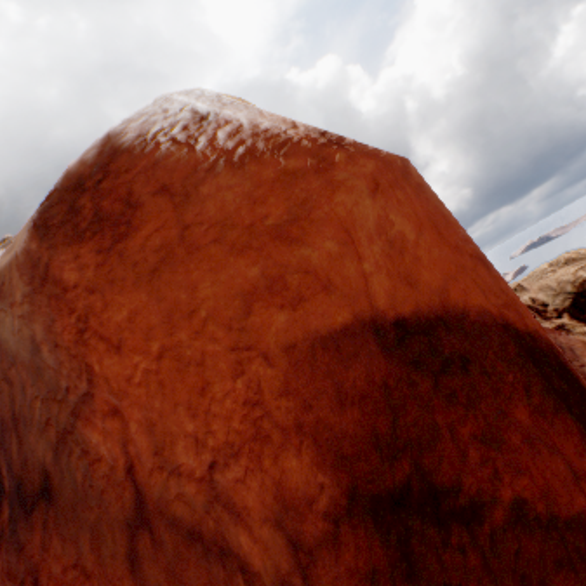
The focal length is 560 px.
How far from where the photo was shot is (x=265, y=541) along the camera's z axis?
161 cm

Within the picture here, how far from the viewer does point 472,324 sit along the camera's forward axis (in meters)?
1.70

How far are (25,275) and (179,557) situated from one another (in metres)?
1.41

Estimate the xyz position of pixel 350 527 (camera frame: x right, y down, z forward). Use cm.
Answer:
(16, 62, 144)

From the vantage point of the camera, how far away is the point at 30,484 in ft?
8.77

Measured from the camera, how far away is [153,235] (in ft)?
7.32

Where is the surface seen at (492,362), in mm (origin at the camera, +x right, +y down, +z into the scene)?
(626, 215, 1637)

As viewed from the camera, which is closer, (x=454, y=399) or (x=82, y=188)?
(x=454, y=399)

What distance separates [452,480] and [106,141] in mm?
2158

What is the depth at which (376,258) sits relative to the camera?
182 cm

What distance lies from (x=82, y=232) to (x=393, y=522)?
1.72m

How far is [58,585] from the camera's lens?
242cm

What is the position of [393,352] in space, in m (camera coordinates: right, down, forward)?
(0.31, 0.18, 1.65)

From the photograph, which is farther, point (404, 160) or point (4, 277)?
point (4, 277)

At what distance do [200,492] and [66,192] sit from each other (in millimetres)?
1476

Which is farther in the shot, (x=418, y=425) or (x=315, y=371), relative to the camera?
(x=315, y=371)

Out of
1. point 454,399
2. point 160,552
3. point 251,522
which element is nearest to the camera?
point 454,399

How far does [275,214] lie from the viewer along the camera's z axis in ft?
6.65

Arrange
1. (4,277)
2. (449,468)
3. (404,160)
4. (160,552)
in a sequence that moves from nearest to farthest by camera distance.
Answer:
(449,468), (160,552), (404,160), (4,277)

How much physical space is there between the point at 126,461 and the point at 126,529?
25cm

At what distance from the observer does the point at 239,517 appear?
67.3 inches

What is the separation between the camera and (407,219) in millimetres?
1908

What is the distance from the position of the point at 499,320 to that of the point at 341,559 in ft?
2.85
